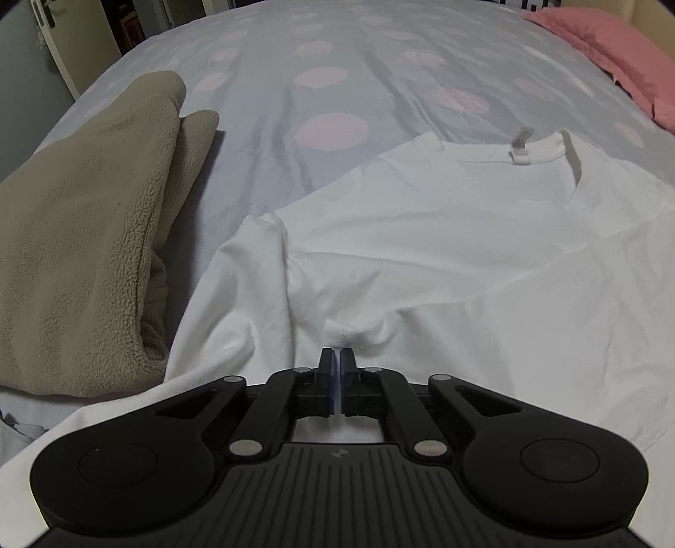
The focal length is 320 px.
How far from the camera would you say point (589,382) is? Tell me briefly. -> The depth of point (589,382) is 15.0 centimetres.
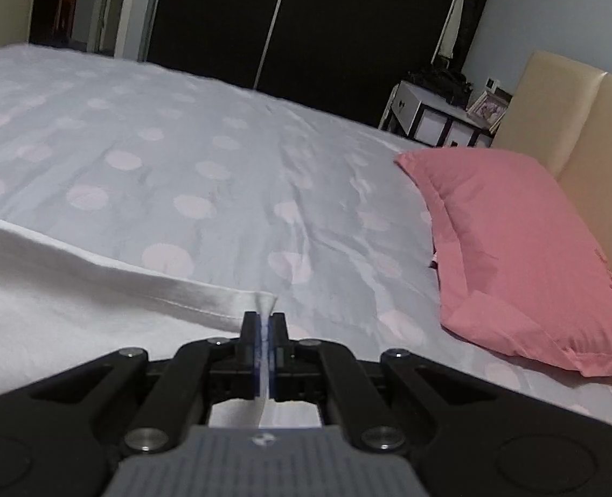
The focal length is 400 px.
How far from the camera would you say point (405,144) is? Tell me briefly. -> The depth of point (405,144) is 130.2 centimetres.
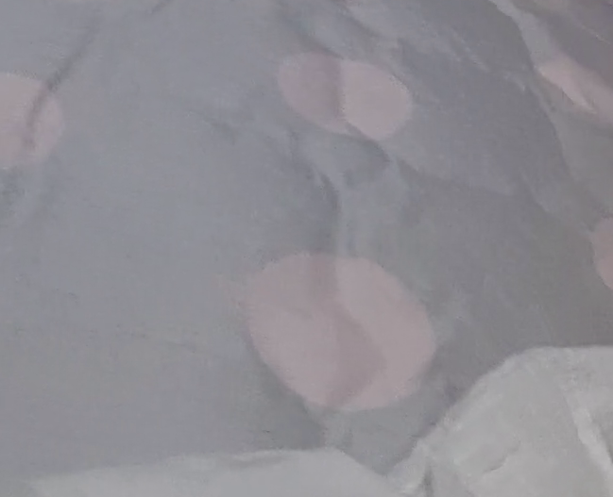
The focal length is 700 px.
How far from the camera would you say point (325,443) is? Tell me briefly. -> The depth of point (325,443) is 23.0 centimetres.
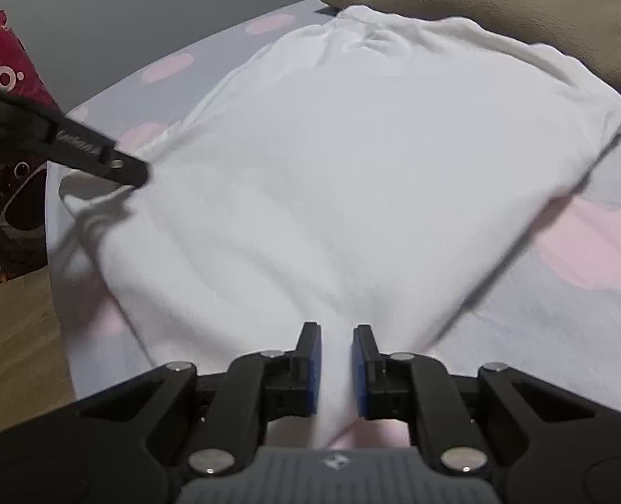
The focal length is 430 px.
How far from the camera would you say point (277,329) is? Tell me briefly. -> The depth of point (277,329) is 17.0 centimetres.
